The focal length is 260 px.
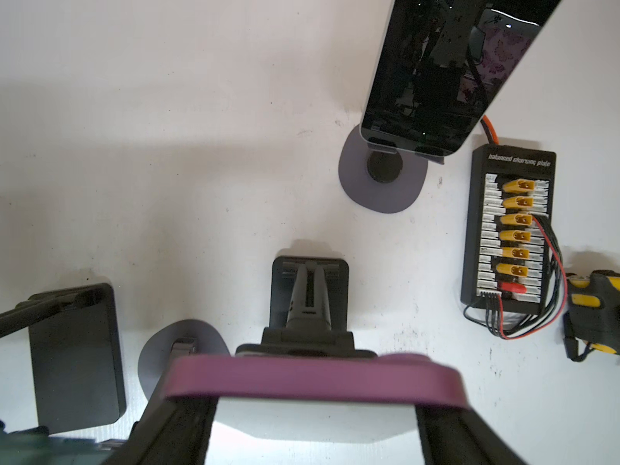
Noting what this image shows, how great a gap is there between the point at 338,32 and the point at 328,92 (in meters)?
0.057

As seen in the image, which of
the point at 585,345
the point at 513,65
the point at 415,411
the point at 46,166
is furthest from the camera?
the point at 46,166

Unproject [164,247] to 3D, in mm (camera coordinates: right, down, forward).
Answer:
(-135, 12, 245)

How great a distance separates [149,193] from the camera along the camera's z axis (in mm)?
246

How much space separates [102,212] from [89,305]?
78 mm

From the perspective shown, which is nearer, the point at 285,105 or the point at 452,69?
the point at 452,69

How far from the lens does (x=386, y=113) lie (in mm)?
163

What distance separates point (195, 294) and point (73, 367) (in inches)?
4.66

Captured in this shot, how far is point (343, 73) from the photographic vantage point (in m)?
0.247

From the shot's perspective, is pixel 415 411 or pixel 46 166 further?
pixel 46 166

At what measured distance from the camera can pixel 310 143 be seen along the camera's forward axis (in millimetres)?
247

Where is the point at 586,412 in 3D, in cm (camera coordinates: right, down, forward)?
(26.1, 16.0, 24.3)

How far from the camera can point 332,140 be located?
24.7 centimetres

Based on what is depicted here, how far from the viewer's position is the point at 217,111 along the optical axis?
0.247 m

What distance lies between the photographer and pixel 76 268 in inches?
9.64

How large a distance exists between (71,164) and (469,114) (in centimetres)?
33.2

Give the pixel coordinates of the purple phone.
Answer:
(313, 376)

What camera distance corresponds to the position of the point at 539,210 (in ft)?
0.748
